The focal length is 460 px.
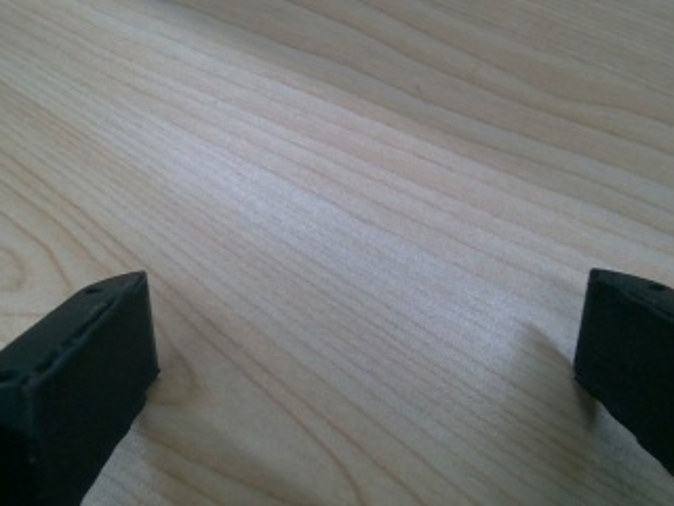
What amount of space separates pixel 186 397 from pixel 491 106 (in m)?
0.113

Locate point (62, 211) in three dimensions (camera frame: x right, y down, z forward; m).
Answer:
(-0.069, -0.010, 0.112)

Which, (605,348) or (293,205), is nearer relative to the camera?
(605,348)

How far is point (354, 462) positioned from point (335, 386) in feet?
0.050

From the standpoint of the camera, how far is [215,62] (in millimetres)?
137

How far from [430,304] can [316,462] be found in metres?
0.042

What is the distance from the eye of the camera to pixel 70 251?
108 millimetres

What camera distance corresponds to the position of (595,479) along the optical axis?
91 mm

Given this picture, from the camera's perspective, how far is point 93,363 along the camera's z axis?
0.065 m

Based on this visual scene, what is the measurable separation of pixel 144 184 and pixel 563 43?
135mm

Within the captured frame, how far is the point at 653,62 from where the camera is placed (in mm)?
145

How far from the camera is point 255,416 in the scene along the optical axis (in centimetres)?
9.3

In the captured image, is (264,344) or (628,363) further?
(264,344)

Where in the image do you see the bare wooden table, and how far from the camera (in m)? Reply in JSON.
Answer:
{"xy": [352, 190], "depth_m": 0.119}

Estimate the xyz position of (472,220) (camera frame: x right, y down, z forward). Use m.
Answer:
(0.034, -0.008, 0.117)

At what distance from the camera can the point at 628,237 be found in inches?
4.58

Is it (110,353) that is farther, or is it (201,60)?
(201,60)

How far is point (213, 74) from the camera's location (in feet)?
0.443
